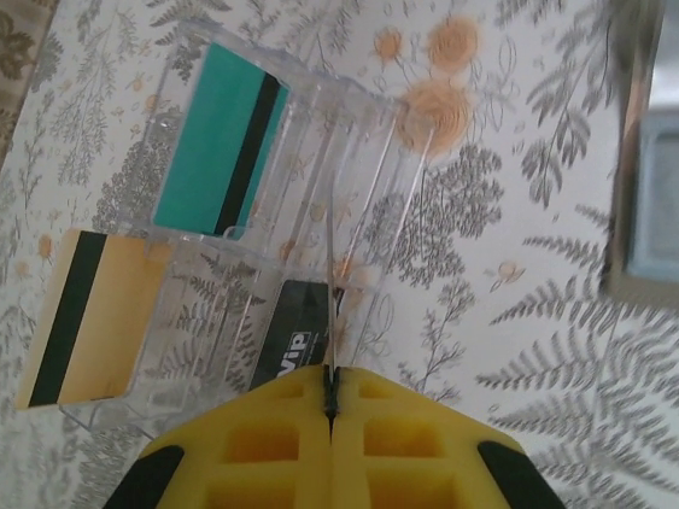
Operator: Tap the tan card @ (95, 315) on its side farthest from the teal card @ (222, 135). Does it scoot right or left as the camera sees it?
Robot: right
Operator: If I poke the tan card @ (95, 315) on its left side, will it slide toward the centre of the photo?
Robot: yes
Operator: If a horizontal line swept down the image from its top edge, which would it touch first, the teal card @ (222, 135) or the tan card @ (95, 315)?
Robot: the teal card
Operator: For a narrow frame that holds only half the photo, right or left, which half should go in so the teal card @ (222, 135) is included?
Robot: left
